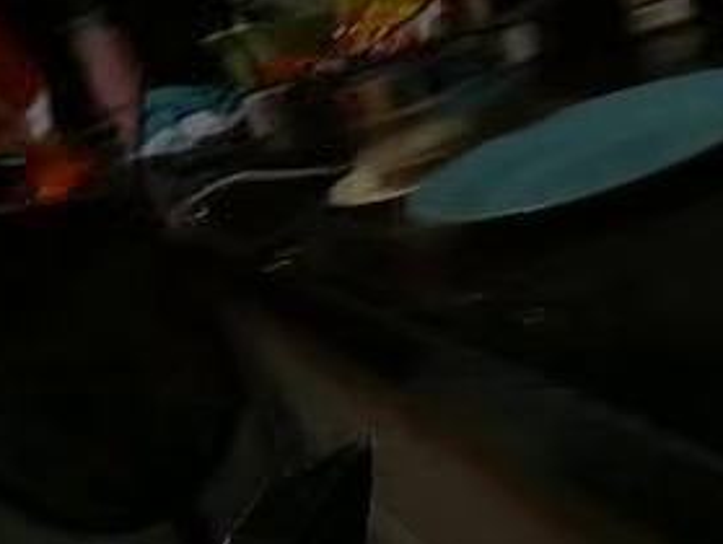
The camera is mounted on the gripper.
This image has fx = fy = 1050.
In this photo, of the point at 447,200 and the point at 200,374, the one closer to the camera is the point at 447,200.
Going straight from the point at 447,200 to the point at 200,374 covers 48 centimetres.
The z-distance from the camera to the point at 423,9 is 107 centimetres.
The distance between the camera and the point at 250,534 comes out to 9 centimetres.
The camera depth at the point at 483,151 is 64 centimetres.
